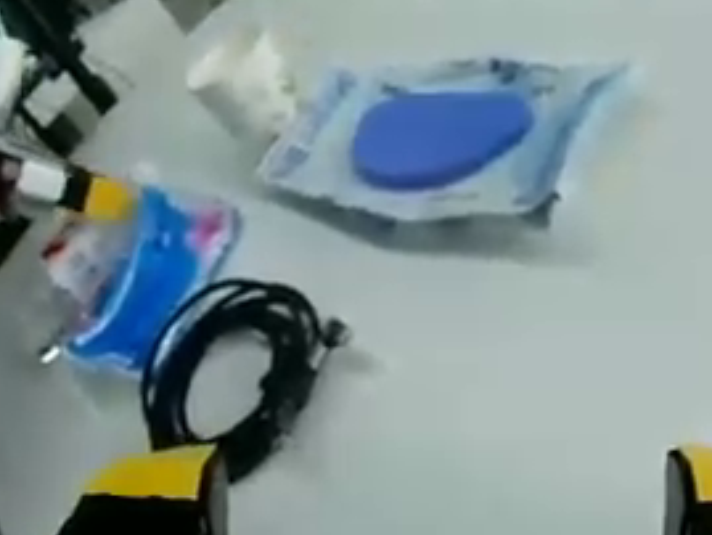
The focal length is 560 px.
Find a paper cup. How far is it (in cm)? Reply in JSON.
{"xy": [239, 80], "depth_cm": 32.7}
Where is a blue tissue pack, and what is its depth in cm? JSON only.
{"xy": [475, 139], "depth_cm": 27.9}
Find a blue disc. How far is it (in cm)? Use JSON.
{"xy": [416, 139], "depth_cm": 29.9}
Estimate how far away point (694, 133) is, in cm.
23.6
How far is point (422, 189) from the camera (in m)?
0.277
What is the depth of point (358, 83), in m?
0.369
